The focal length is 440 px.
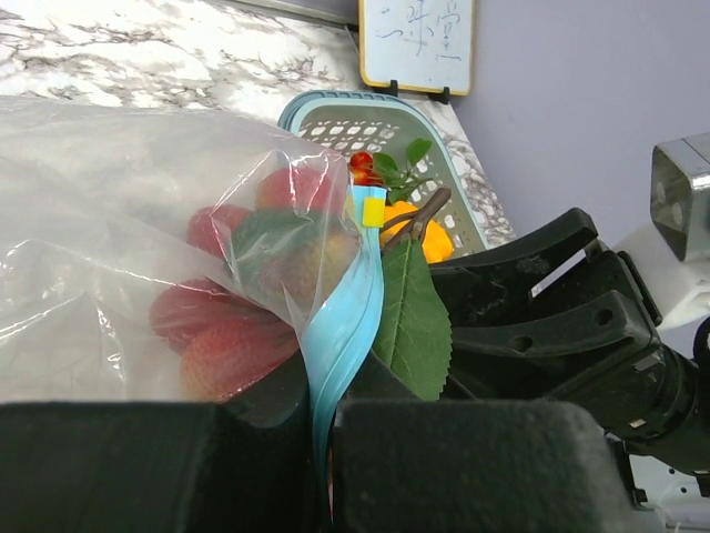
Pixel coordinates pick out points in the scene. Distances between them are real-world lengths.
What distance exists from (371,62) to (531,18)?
321 mm

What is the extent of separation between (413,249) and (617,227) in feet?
2.242

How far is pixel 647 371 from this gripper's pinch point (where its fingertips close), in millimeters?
127

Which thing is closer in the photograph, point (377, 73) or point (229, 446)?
point (229, 446)

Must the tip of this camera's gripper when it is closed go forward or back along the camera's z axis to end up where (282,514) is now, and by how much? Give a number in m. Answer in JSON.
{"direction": "back", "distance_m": 0.091}

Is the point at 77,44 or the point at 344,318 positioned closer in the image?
the point at 344,318

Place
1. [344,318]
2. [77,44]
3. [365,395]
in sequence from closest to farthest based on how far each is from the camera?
[365,395]
[344,318]
[77,44]

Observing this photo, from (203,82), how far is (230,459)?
0.561 meters

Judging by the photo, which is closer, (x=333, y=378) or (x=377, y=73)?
(x=333, y=378)

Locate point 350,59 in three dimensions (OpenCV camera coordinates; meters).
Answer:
(-0.015, -0.346, 0.704)

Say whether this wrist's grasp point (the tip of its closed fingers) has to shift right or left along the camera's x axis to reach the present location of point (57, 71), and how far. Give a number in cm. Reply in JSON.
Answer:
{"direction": "left", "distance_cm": 28.4}

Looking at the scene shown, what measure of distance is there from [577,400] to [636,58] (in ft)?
2.232

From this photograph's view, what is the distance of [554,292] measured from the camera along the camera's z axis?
225 mm

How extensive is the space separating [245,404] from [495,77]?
880mm

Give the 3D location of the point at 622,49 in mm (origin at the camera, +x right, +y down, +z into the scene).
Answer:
(406, -343, 662)

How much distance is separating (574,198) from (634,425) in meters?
0.629

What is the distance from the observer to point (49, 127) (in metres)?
0.296

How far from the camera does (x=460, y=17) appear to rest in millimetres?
789

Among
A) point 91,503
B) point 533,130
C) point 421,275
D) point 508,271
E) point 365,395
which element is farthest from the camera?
point 533,130

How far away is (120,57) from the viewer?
45.9cm

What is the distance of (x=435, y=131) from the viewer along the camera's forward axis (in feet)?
1.452

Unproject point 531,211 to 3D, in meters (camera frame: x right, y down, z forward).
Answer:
(0.324, -0.114, 0.812)

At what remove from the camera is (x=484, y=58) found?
0.821 meters

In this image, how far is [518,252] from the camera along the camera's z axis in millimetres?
231

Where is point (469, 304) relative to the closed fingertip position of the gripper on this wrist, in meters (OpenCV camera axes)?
(0.069, 0.000, 0.096)

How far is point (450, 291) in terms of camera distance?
241 millimetres

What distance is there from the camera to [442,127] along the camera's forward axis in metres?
0.794
